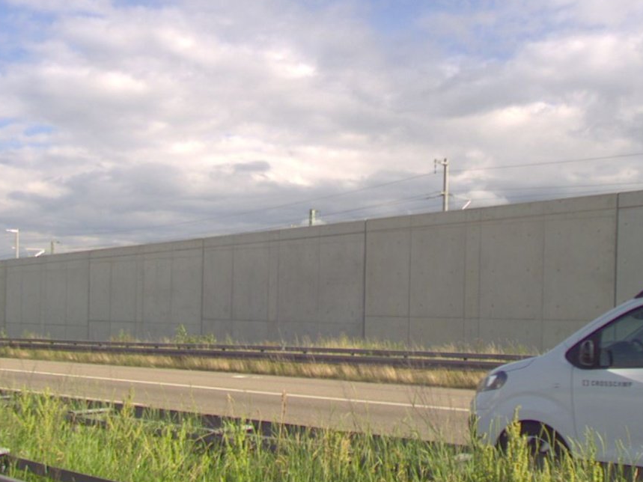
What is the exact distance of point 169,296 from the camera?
126ft

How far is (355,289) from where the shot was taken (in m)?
30.7

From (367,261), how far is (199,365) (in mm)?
7990

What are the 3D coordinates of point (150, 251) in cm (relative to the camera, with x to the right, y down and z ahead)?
(-915, 55, 3965)

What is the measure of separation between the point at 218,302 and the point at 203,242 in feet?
10.2

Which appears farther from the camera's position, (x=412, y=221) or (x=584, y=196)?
(x=412, y=221)

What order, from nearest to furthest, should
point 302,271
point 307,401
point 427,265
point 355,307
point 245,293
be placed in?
1. point 307,401
2. point 427,265
3. point 355,307
4. point 302,271
5. point 245,293

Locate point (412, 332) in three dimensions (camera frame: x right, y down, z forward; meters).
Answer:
(3.52, 3.46, 28.69)

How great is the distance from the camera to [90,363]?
3158 cm

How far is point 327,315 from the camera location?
31457 mm

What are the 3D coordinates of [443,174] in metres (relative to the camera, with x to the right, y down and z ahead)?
(8.51, -4.51, 53.00)

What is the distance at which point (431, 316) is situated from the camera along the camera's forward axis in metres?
28.3

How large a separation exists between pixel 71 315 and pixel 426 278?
24.7 meters

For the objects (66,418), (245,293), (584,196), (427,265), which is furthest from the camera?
(245,293)

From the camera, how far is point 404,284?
29.2 m

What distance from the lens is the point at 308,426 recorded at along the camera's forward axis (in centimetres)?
1150

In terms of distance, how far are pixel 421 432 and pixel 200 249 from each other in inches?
1076

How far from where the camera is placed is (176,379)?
74.5 feet

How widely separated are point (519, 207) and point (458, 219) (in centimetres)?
242

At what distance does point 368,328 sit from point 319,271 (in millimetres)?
3531

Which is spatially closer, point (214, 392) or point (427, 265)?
point (214, 392)

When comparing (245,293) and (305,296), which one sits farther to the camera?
(245,293)

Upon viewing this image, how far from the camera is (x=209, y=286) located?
36.5m
